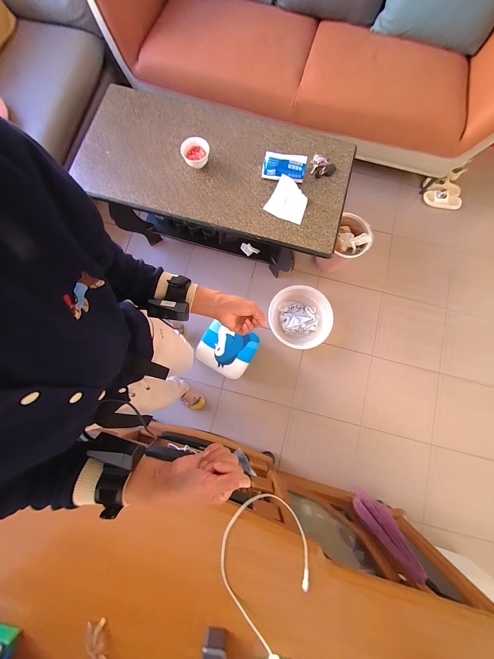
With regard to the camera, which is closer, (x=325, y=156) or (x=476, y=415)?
(x=325, y=156)

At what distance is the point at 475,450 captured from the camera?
1.219m

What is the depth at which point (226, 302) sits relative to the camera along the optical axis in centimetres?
43.0

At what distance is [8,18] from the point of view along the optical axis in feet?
3.544

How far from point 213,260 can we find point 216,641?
4.896 feet

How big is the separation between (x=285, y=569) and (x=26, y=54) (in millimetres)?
2436

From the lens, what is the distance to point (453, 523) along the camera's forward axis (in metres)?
1.154

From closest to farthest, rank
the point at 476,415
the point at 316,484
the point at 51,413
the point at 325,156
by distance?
the point at 51,413
the point at 325,156
the point at 316,484
the point at 476,415

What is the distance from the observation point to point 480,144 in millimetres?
1148

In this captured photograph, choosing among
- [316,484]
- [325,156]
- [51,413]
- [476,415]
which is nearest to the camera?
[51,413]

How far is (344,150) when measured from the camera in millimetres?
1007

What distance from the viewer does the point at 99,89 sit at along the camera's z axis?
1.214m

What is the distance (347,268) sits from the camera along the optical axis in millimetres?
1392

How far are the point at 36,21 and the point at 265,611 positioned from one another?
251.1 centimetres

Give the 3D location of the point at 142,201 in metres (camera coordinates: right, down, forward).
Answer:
(-0.433, -0.532, 0.945)

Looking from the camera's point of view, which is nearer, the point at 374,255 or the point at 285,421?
the point at 285,421

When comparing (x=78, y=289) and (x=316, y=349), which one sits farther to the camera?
(x=316, y=349)

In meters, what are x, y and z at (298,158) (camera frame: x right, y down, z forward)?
(0.206, -0.678, 0.904)

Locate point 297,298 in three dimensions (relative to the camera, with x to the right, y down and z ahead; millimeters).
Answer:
(291, -176, 1316)

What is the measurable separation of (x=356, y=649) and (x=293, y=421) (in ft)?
2.410

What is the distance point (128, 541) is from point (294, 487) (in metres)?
0.727

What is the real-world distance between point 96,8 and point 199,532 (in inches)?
81.53

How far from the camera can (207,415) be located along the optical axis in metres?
1.231
